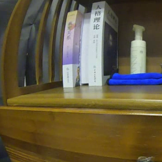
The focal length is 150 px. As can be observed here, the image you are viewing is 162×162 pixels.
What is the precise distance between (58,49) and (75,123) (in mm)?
299

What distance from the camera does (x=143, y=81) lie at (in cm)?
32.4

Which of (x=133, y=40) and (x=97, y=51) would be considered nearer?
(x=97, y=51)

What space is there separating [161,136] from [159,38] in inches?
17.53

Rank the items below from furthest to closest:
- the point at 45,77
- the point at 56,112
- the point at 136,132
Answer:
the point at 45,77, the point at 56,112, the point at 136,132

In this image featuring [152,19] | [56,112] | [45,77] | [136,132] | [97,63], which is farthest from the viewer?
[152,19]

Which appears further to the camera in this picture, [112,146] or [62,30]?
[62,30]

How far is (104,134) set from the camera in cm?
15.6

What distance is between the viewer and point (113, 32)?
0.453 meters

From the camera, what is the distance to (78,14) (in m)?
0.383

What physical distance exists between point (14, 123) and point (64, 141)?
0.398ft

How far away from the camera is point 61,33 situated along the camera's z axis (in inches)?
16.77

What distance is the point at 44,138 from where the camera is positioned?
20.9cm

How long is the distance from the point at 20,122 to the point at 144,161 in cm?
20.9

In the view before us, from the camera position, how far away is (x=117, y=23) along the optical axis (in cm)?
49.9

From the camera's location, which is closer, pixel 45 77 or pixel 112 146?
pixel 112 146

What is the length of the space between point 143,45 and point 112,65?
0.110m

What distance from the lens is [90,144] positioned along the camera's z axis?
0.167 metres

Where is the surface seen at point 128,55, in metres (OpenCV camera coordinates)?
(0.154, -0.104, 0.503)

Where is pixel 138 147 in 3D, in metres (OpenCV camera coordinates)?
(0.058, 0.080, 0.135)

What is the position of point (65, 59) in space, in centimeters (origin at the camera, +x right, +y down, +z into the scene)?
(-4.3, -6.2, 38.3)

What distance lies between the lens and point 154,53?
1.526 feet

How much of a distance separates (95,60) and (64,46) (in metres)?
0.095
